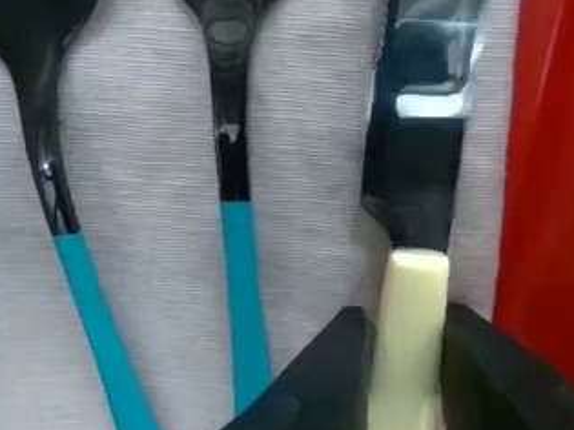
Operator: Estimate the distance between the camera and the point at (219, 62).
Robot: Roughly 9.7 cm from the viewpoint.
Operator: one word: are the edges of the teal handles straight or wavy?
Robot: Straight
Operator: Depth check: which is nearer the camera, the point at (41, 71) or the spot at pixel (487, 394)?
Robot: The spot at pixel (487, 394), by the look of it.
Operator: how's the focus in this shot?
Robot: A bit soft
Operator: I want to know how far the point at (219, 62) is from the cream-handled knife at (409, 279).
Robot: Estimated: 4.7 cm.
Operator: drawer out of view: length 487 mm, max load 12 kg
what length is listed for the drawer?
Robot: 487 mm
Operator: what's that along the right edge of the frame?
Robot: It's a smooth, shiny red object that's partly cut off.
